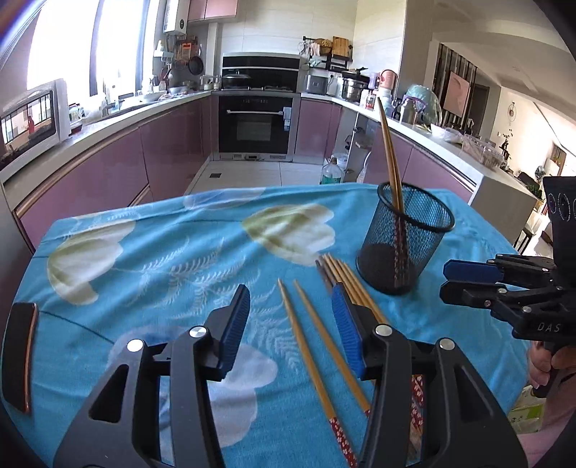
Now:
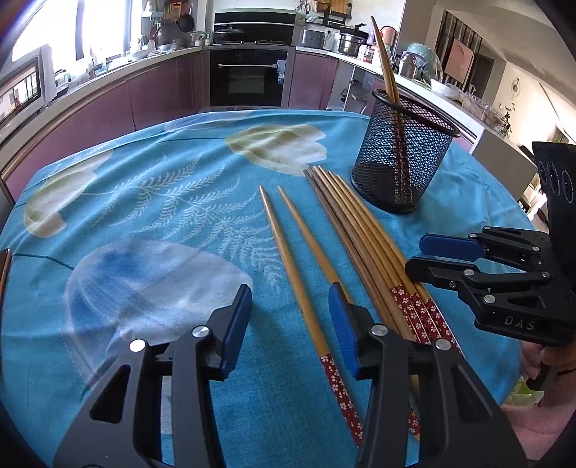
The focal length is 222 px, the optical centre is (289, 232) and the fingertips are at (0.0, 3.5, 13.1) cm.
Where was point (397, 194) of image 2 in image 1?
[396, 280]
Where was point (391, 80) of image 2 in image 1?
[394, 165]
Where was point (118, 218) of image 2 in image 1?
[152, 302]
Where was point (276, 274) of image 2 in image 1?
[295, 359]
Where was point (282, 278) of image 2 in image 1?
[299, 362]
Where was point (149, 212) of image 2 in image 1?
[182, 300]
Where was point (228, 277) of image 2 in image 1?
[256, 361]
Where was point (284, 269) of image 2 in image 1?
[301, 354]
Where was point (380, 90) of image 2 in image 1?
[383, 183]
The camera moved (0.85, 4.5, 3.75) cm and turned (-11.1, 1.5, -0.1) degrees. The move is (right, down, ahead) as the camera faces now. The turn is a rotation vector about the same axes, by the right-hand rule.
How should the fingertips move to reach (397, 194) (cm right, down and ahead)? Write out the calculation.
In image 1: (396, 280)
Lens distortion: too large to triangulate
Depth by eye ~ 18.6 cm
Right of the camera ~ 10.0 cm
Down from the camera ~ -3.5 cm
Offset = (right, down, depth) - fingertips = (10.0, -3.5, 18.6) - (0.0, 3.5, 13.1) = (10.0, -7.0, 5.5) cm
If I closed now, would that point be between the fingertips? no
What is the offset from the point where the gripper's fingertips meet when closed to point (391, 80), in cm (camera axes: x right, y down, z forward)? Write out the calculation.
In image 1: (394, 165)
Lens distortion: too large to triangulate
Depth by eye ~ 16.7 cm
Right of the camera ~ 10.2 cm
Down from the camera ~ -15.3 cm
Offset = (right, down, depth) - fingertips = (10.2, -15.3, 16.7) - (0.0, 3.5, 13.1) = (10.2, -18.8, 3.6) cm
If I closed now, would that point be between the fingertips? no
